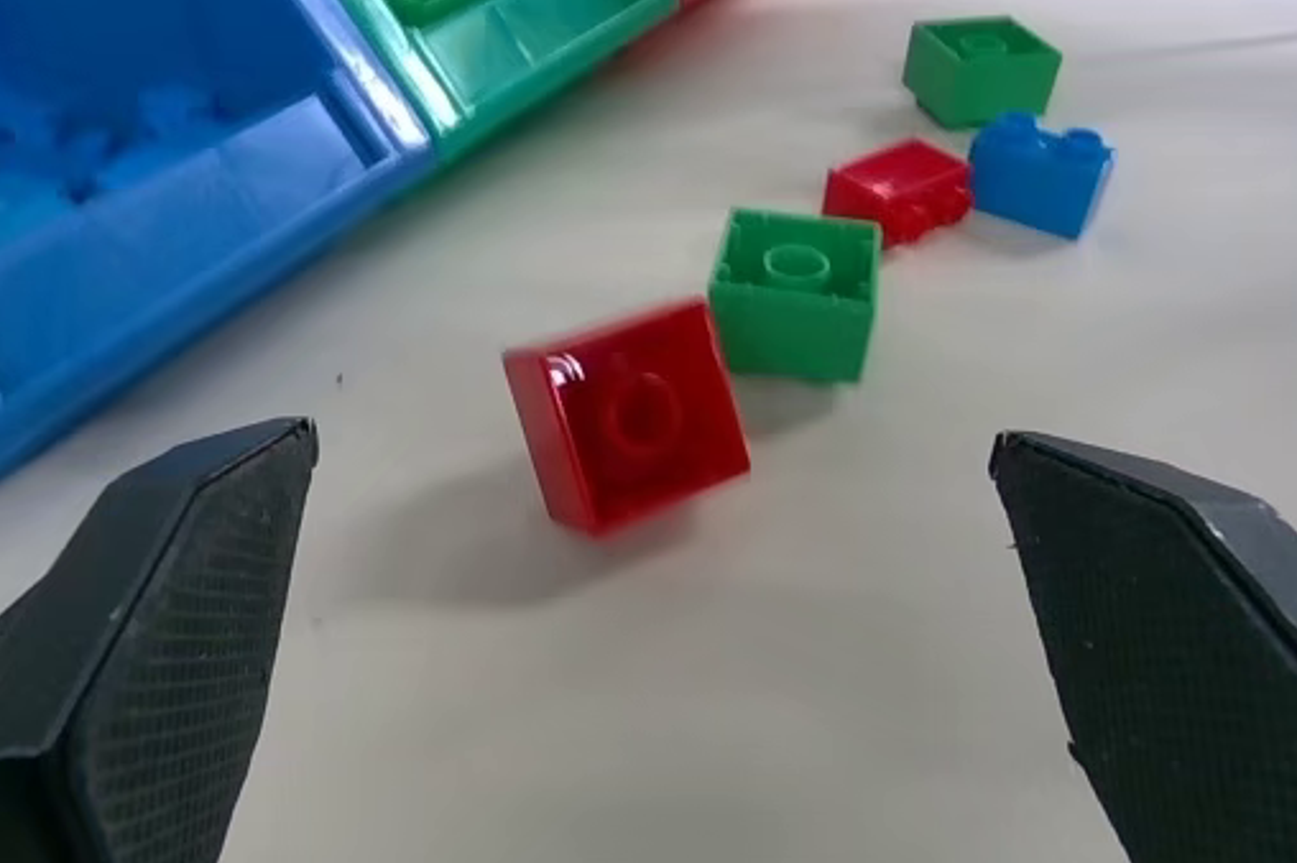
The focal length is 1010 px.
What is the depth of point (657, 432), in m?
0.171
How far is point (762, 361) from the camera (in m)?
0.211
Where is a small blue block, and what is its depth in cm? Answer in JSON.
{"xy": [1037, 177], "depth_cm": 25.1}
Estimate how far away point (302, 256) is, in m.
0.208
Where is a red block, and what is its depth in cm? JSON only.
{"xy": [629, 420], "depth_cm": 17.0}
